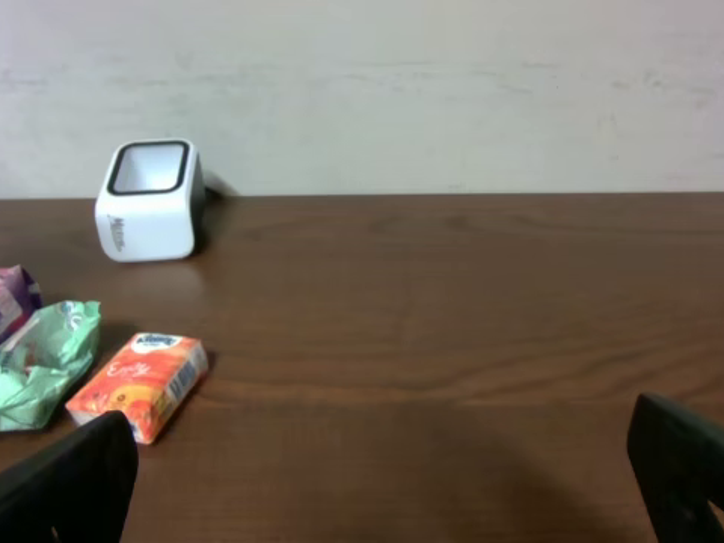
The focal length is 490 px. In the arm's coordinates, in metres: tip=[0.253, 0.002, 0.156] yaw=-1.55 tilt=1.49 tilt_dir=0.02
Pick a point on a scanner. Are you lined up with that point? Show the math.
Scanner: pixel (151, 198)
Going straight down, the gripper lands: below the image
Error right in the image ≈ -0.208 m
Error up in the image ≈ 0.364 m
Image right, in the arm's axes = (cos(yaw), sin(yaw)) = (cos(-1.55), sin(-1.55)) = (0.021, -1.000)
Image up, in the arm's axes = (-sin(yaw), cos(yaw)) = (1.000, 0.021)
Move = error right × image right + error up × image up = -0.208 × (0.021, -1.000) + 0.364 × (1.000, 0.021) = (0.360, 0.216) m
New position = tip + move = (0.253, 0.002) + (0.360, 0.216) = (0.613, 0.218) m
Distance to move = √(0.360² + 0.216²) = 0.420 m
Lined up (within 0.02 m)? 0.420 ≥ 0.02, so no
